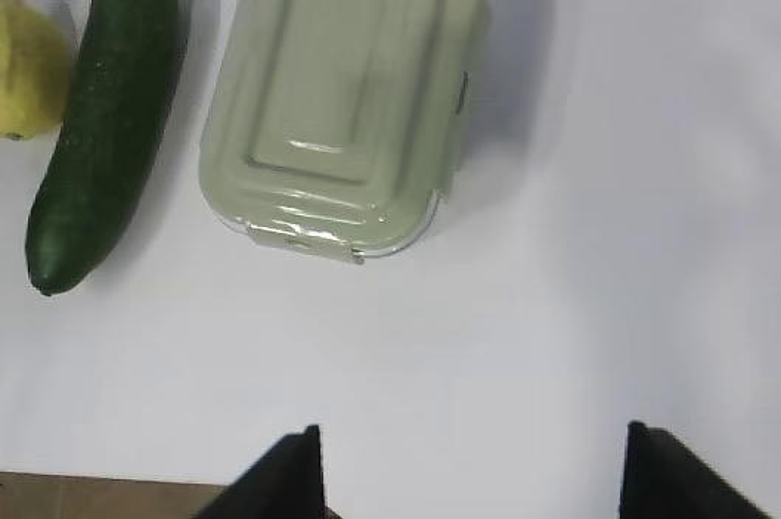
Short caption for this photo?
Produce and a lidded container on a white surface
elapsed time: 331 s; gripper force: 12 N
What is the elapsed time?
331 s
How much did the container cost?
I can't tell its price from the photo.
What is the depth gap between the gripper fingertips and the cucumber seen at (104, 140), along the approach direction only?
Roughly 24.1cm.
aligned with the lunch box seen at (347, 124) within 3.1cm?
Nope
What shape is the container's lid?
Rectangular with rounded corners
